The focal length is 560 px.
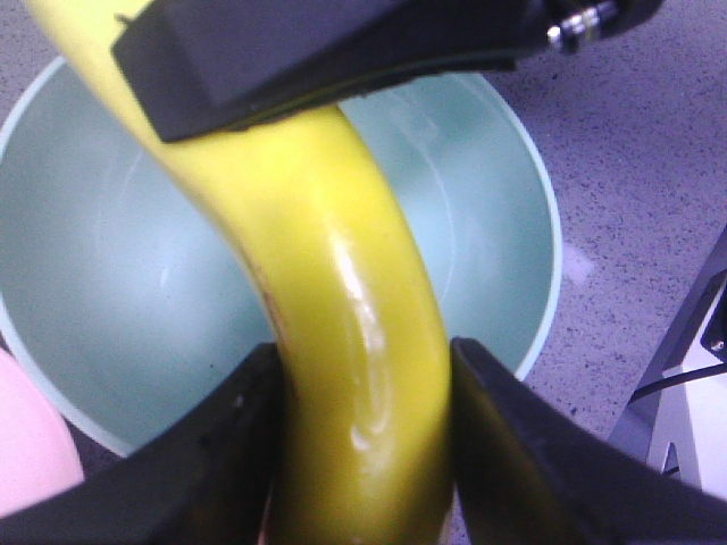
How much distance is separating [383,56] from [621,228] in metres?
0.317

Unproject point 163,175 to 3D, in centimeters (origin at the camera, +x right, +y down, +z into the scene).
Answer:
(-8.9, -3.3, 25.0)

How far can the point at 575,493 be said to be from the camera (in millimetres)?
61

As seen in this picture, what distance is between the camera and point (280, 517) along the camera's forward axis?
0.327ft

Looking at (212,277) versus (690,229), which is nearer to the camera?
(212,277)

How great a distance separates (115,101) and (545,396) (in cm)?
26.0

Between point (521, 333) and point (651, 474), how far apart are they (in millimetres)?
140

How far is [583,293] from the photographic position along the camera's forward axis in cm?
32.7

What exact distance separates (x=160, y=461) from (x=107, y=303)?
15.9cm

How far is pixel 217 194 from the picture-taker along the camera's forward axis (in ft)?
0.309

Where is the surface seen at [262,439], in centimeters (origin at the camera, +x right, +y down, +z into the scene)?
(-1.6, 3.1, 9.1)

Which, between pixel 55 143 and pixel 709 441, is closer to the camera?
pixel 55 143

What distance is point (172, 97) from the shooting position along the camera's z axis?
0.088 meters

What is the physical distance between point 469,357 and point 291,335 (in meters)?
0.034

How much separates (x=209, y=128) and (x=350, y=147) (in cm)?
2.4

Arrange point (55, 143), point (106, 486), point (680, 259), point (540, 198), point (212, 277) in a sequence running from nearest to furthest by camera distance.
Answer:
point (106, 486) < point (55, 143) < point (540, 198) < point (212, 277) < point (680, 259)

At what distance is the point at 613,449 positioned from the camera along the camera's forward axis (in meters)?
0.074

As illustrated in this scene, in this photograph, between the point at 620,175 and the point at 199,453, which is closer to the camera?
the point at 199,453

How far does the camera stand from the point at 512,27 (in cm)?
8.8

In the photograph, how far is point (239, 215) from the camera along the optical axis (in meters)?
0.094

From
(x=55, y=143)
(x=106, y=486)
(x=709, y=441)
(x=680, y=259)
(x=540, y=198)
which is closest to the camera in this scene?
(x=106, y=486)

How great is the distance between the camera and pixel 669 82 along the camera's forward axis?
430 mm

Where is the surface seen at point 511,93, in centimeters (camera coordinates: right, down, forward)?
(10.1, -10.7, 38.4)
